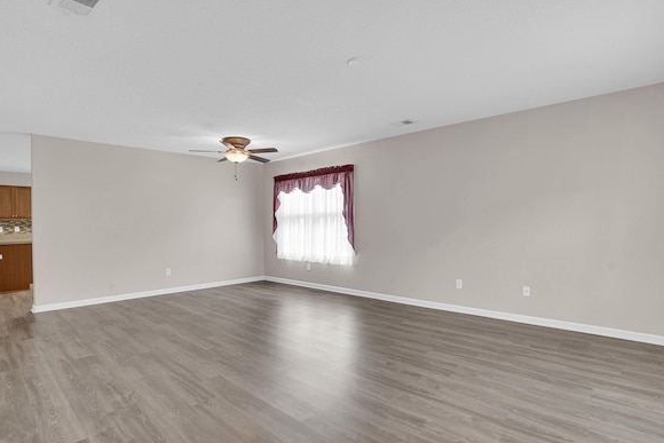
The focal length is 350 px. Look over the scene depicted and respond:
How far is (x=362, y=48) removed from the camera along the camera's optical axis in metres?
2.65

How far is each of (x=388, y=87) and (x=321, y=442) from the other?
2974 mm

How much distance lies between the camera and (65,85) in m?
3.33

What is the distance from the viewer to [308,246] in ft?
21.4

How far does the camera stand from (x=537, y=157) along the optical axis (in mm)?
3951

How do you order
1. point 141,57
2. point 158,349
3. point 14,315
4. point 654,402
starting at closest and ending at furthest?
1. point 654,402
2. point 141,57
3. point 158,349
4. point 14,315

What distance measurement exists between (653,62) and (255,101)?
359 cm

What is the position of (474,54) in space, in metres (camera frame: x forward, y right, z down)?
(2.73, 1.12, -1.30)

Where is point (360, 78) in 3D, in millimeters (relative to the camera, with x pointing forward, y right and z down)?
(3181, 259, -1284)

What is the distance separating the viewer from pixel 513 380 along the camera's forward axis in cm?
254

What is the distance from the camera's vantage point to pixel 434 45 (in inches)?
102

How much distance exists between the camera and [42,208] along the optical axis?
16.7ft

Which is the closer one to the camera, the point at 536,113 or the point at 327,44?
the point at 327,44

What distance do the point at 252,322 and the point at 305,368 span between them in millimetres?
1590

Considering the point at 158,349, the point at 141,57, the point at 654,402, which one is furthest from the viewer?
the point at 158,349

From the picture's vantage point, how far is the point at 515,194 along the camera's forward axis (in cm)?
410

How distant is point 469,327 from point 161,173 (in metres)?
5.48

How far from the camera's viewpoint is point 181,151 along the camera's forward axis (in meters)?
6.28

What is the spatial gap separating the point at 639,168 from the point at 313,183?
4.52m

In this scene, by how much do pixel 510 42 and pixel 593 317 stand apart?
9.50 ft

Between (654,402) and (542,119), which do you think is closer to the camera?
(654,402)

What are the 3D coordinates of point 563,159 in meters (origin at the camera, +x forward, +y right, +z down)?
(3.76, 2.54, -0.67)

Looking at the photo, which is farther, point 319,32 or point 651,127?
point 651,127
